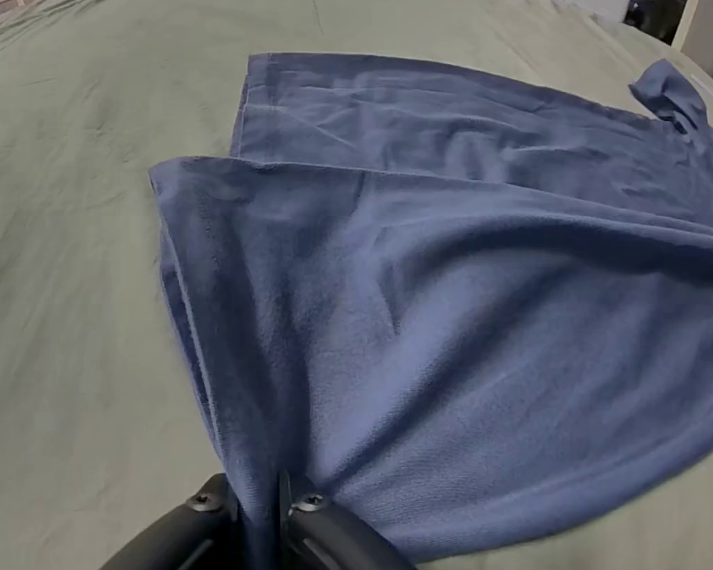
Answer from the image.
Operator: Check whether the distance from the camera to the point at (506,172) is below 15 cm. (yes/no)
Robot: No
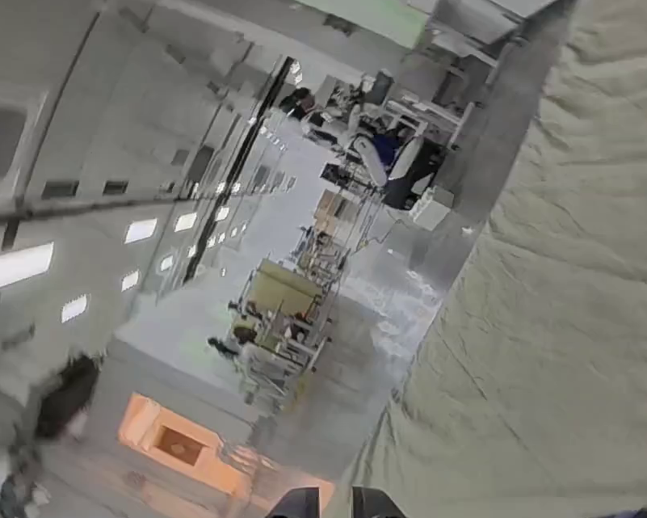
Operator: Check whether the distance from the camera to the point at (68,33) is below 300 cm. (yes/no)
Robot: No
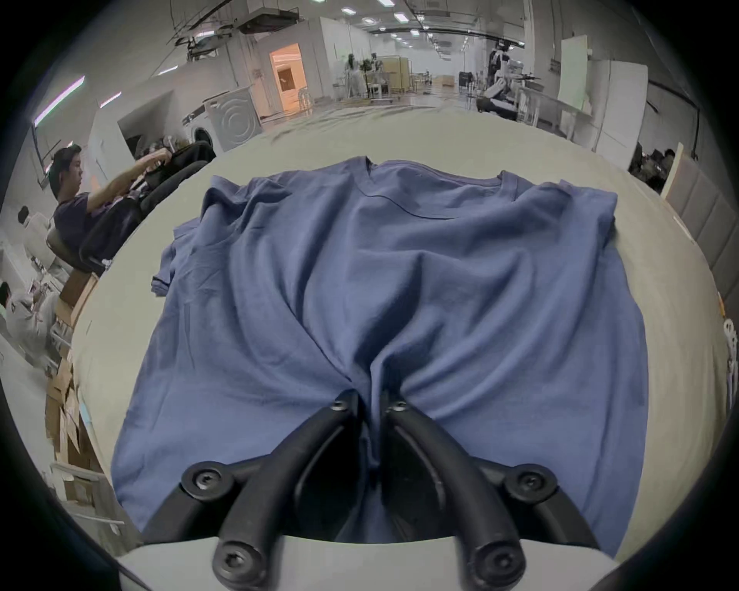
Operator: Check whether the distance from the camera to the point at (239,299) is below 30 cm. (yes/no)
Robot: Yes
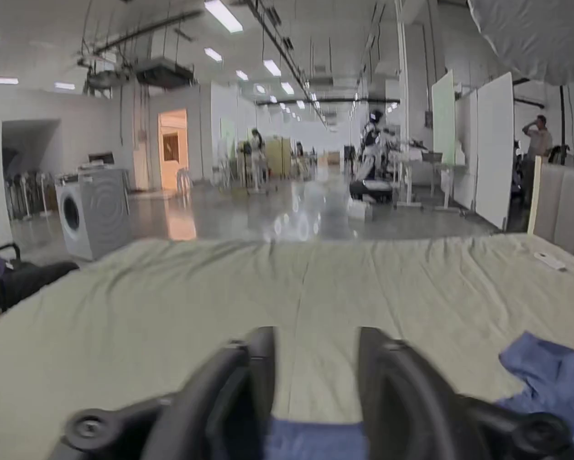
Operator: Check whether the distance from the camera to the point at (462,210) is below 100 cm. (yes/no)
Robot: No
